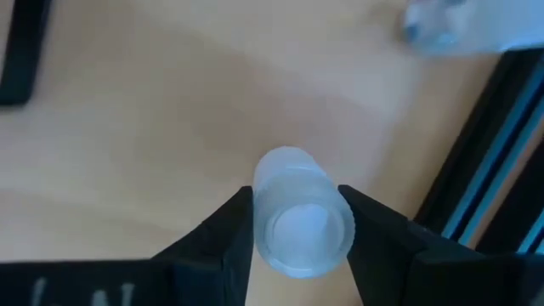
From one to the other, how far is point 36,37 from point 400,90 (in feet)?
0.566

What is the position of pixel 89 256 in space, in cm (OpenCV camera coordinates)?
(-9.7, 5.6, 14.2)

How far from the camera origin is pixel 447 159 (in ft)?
0.537

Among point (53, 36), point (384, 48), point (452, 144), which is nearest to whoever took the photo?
point (53, 36)

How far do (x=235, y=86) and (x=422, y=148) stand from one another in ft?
0.369

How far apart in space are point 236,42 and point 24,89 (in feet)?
0.309

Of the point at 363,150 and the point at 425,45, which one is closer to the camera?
the point at 425,45

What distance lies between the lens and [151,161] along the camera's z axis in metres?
0.135

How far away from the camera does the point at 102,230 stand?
0.140 meters

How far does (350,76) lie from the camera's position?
141 mm

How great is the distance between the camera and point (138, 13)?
11.8cm

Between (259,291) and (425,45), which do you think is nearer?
(425,45)

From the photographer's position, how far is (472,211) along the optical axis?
0.156 m

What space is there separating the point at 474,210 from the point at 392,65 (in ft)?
0.319

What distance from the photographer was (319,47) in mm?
134

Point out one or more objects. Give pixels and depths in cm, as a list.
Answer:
- whitish medicine bottle [302,223]: 8.4 cm

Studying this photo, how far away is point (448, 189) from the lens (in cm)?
16.0

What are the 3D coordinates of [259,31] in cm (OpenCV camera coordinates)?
(-0.6, -5.6, 12.8)
